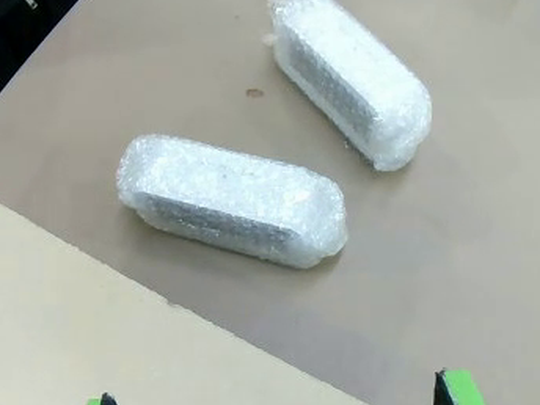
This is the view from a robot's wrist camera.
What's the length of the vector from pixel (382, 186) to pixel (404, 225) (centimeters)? It comes to 4.0 cm.
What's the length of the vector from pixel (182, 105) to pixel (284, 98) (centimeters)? It comes to 9.6 cm.
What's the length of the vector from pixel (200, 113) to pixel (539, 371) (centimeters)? It comes to 37.7 cm.
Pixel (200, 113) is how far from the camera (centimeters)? Maybe 52.2 cm.
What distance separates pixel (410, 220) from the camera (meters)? Approximately 0.475 m.
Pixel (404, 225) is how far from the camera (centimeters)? About 47.4 cm from the camera.
